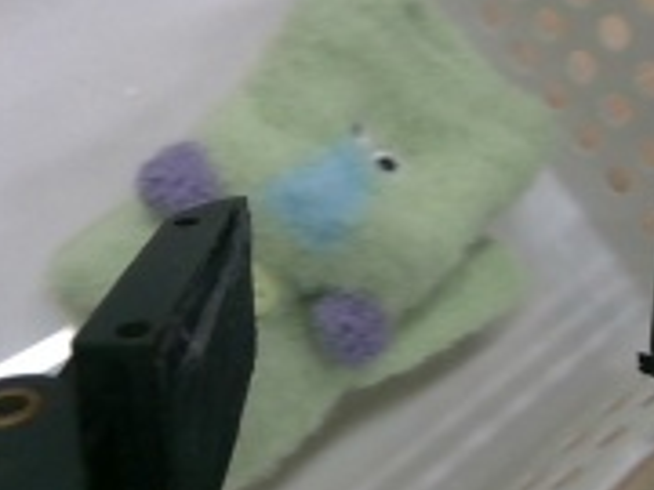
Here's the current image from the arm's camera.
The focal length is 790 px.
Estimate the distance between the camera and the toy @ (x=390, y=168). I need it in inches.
Approximately 7.2 in.

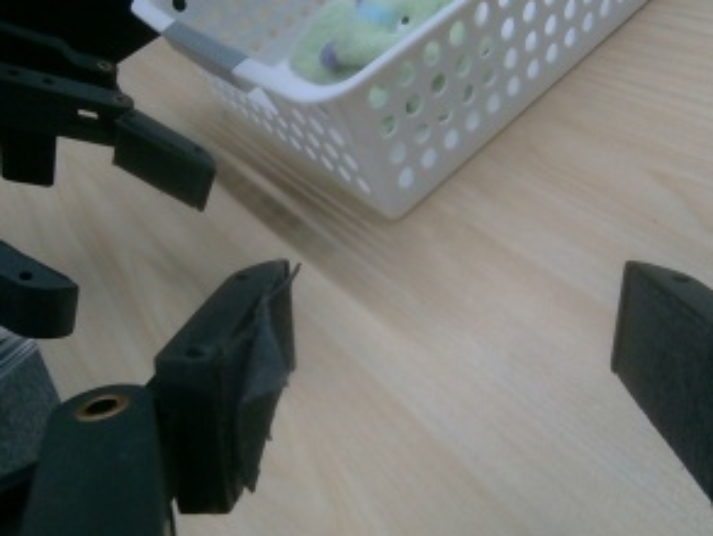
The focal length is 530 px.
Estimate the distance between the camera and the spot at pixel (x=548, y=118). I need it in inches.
Approximately 10.4 in.

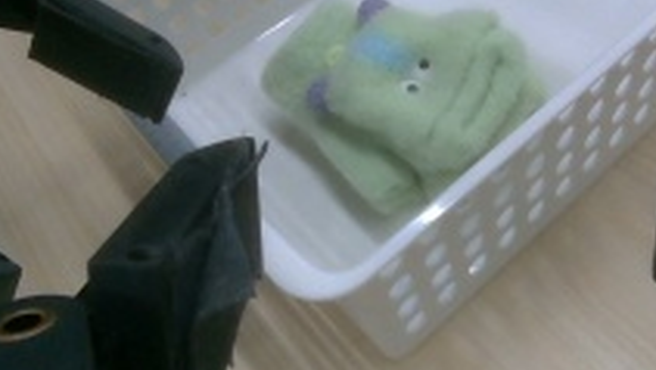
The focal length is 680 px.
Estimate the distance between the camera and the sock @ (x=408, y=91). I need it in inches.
Approximately 10.5 in.

